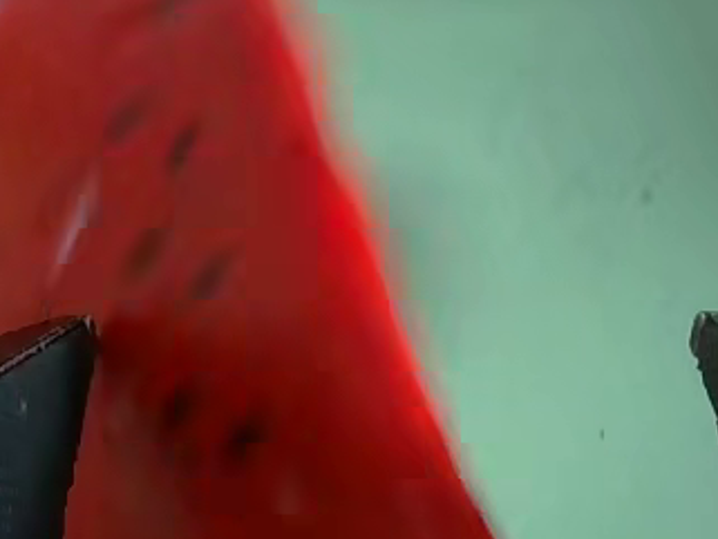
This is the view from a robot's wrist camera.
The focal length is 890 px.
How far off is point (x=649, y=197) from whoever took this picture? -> Roughly 0.221 m.
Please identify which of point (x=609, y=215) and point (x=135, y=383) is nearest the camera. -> Point (x=135, y=383).
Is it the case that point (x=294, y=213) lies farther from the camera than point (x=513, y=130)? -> No.
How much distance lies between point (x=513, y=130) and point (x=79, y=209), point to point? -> Roughly 0.131 m.
